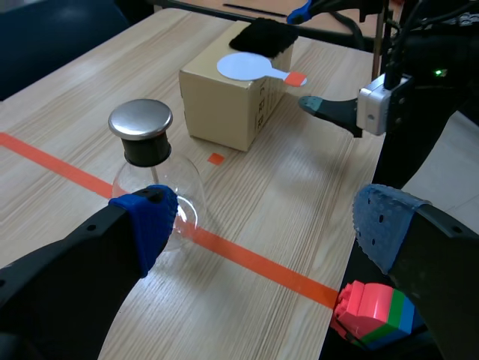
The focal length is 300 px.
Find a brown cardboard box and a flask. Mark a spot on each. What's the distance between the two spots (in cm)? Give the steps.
Brown cardboard box: pixel (227, 112), depth ~ 38.3 cm
Flask: pixel (140, 121), depth ~ 22.8 cm
Offset across the image ~ 7.6 cm
Depth offset = 38.3 - 22.8 = 15.5 cm
Total distance = sqrt(offset across the image**2 + depth offset**2) = sqrt(7.6**2 + 15.5**2) = 17.3 cm
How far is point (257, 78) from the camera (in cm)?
35.7
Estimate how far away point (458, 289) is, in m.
0.08
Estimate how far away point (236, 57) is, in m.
0.39
